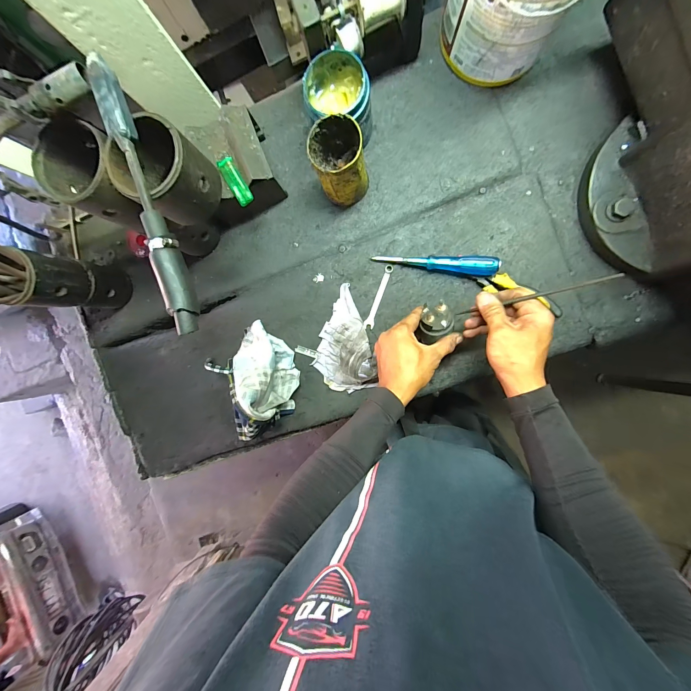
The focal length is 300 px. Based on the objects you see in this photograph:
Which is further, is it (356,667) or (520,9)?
(520,9)

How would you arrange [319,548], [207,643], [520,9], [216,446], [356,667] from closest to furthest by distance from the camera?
[356,667] < [207,643] < [319,548] < [520,9] < [216,446]

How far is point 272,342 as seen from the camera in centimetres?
53.7

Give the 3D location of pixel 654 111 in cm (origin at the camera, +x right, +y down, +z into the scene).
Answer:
(39.2, -29.7, 37.5)

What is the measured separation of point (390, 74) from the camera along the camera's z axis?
0.485 m

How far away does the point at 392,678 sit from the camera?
0.159m

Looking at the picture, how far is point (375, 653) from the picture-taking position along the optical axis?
172mm

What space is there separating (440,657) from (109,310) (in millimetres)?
715

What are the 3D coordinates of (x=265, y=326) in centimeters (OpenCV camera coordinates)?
(-14.6, -3.5, 54.0)

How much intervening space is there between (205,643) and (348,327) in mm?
393

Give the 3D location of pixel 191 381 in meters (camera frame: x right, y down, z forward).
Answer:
(-0.301, 0.070, 0.577)

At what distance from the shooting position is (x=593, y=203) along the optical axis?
42.3cm

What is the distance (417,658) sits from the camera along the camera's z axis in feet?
0.559

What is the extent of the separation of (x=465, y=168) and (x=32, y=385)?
2806 mm

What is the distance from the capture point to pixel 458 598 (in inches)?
8.29

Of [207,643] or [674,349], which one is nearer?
[207,643]

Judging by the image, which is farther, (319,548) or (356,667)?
(319,548)

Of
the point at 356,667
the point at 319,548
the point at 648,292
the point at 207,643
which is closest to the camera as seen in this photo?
the point at 356,667

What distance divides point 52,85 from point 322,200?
33.2 centimetres

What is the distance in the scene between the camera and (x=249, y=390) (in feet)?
1.428

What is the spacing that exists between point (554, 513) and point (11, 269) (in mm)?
715

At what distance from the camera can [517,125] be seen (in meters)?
0.465

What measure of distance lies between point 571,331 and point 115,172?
64.0 centimetres
